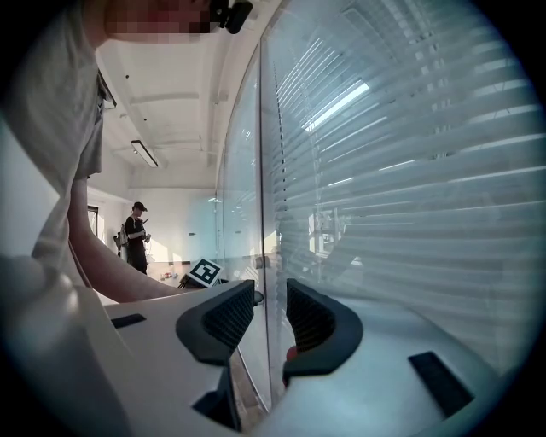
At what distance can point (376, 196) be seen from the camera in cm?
11.0

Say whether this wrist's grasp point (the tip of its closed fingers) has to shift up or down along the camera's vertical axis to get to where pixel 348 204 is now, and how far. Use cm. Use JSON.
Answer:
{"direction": "up", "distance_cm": 6.9}

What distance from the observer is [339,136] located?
145mm

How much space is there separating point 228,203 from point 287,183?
2.748 ft

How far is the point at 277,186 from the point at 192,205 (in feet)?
14.385

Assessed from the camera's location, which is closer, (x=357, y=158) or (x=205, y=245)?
(x=357, y=158)

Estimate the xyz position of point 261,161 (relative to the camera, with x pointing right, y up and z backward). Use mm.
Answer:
(-28, 152, -334)

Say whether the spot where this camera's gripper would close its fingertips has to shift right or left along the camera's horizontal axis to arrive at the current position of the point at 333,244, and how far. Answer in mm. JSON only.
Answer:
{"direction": "right", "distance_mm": 90}

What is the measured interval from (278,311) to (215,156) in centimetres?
476.7

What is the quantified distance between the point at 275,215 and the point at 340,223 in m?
0.173

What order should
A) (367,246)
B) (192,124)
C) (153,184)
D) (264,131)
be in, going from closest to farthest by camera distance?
(367,246) → (264,131) → (192,124) → (153,184)

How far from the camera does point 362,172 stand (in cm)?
12.3

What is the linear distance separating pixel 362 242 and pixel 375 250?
18 millimetres

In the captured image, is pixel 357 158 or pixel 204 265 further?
pixel 204 265

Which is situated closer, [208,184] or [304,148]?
[304,148]

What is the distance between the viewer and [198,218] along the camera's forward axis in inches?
152.06

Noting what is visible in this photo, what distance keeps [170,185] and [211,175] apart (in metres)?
1.435

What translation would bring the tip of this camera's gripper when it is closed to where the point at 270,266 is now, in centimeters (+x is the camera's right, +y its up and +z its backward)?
(0.3, -7.1, -20.5)

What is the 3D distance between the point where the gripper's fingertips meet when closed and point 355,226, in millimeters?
115

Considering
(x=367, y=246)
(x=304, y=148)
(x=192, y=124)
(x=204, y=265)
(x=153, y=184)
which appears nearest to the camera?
(x=367, y=246)

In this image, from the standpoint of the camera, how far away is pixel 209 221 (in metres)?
4.013

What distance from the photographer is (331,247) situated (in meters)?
0.164

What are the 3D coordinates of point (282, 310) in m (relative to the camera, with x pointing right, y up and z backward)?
(0.026, -0.221, -0.268)

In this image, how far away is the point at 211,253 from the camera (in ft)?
12.884

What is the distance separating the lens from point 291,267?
9.77 inches

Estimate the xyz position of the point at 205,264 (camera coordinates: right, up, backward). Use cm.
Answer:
(-15.7, -11.0, -27.5)

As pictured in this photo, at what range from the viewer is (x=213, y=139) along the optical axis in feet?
9.740
